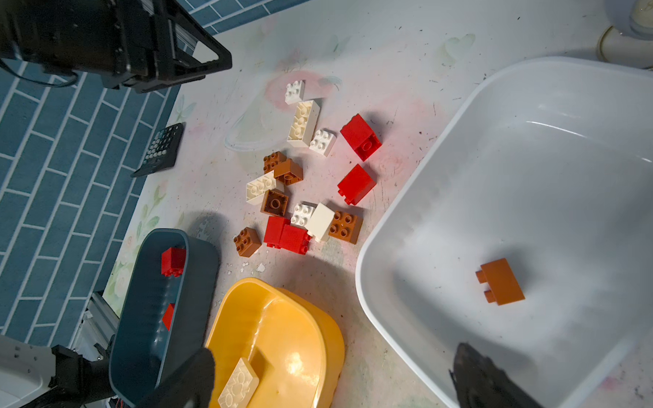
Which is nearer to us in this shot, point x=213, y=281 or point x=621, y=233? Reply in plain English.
Pretty sure it's point x=621, y=233.
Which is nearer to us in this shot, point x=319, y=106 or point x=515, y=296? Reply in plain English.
Pretty sure it's point x=515, y=296.
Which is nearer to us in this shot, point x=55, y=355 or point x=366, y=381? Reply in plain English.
Pretty sure it's point x=366, y=381.
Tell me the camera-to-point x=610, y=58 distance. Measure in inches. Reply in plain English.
Maybe 9.1 inches.
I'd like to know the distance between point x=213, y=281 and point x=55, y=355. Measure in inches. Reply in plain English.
That's roughly 9.9 inches.
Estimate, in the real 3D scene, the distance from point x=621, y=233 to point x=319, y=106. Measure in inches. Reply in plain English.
Best guess: 14.2 inches.
